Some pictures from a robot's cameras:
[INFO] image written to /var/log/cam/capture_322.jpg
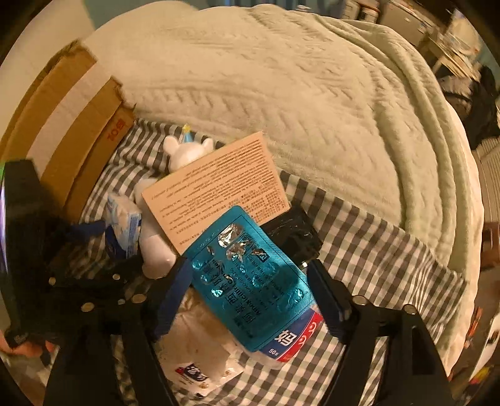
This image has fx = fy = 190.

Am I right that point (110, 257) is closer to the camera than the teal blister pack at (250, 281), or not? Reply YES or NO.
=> NO
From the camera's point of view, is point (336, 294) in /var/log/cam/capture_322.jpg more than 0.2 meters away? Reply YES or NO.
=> NO
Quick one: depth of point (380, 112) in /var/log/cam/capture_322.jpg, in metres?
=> 0.203 meters
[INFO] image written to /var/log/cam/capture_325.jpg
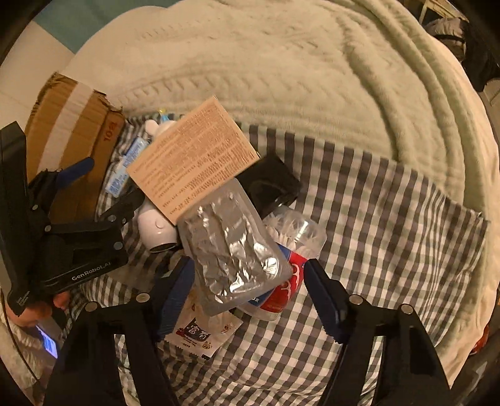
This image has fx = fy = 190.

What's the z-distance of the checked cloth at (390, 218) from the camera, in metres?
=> 0.156 meters
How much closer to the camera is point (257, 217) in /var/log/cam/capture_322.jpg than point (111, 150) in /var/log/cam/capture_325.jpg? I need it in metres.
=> 0.068 meters
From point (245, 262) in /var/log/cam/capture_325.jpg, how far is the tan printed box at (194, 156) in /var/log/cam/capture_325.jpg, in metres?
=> 0.099 meters
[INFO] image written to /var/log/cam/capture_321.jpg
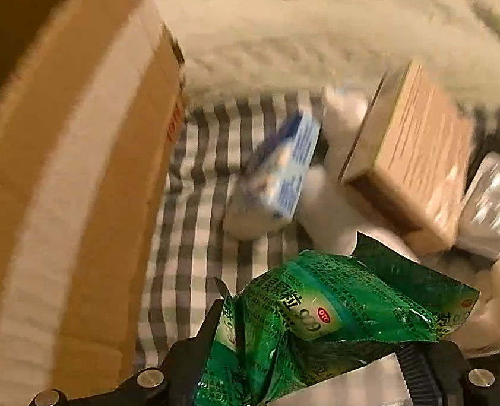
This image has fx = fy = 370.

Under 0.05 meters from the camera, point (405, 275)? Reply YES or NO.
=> NO
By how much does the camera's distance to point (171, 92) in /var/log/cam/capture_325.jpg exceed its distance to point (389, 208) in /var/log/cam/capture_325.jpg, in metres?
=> 0.049 meters
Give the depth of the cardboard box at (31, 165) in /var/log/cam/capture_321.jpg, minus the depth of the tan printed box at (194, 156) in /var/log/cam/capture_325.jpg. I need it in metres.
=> -0.051 meters
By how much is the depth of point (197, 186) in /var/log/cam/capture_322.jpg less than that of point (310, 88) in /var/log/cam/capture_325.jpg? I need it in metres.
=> 0.027 meters
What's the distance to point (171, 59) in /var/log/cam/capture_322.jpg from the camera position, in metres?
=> 0.240 meters
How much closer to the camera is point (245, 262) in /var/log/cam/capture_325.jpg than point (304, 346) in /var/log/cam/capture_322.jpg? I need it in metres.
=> 0.033 meters
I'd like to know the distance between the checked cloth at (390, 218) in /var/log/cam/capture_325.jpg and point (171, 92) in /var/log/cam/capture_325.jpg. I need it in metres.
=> 0.298 meters
